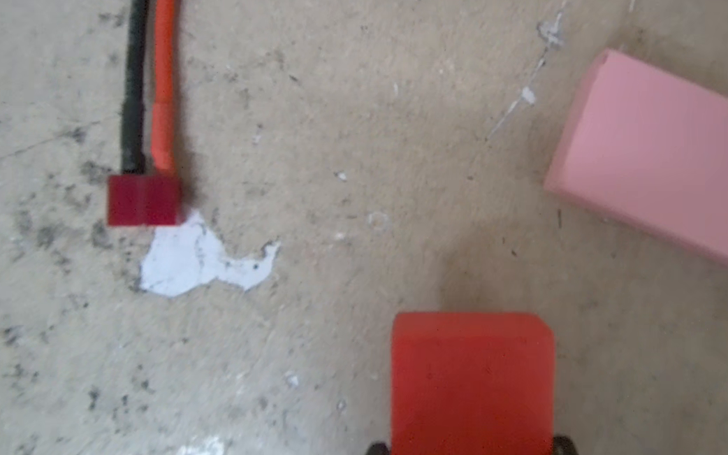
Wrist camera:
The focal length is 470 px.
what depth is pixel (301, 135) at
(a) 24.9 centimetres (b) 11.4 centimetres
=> b
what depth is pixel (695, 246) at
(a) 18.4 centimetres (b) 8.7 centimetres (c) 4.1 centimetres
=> b
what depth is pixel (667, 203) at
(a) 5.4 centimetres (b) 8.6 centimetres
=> b
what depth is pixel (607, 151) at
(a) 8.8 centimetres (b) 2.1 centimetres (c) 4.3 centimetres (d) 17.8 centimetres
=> a
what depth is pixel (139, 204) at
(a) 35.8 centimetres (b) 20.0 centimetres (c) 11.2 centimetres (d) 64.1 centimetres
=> c
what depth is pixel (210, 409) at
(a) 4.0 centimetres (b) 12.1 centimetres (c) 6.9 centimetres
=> b
